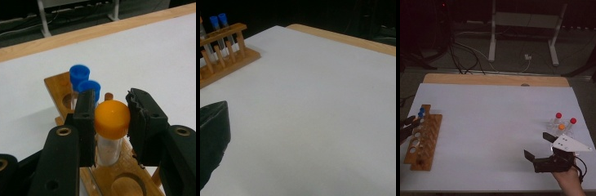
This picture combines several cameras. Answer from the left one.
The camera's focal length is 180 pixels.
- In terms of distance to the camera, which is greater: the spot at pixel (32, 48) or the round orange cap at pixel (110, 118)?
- The spot at pixel (32, 48) sits farther back.
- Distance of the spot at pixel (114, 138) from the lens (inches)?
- It's 3.5in away.
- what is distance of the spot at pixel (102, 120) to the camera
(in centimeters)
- It's roughly 8.6cm from the lens.
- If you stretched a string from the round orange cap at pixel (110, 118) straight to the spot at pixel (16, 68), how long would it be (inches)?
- About 12.4in.
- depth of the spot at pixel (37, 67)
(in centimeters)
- Roughly 34.7cm from the viewpoint.
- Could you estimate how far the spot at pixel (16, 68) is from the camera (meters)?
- Depth: 0.346m.
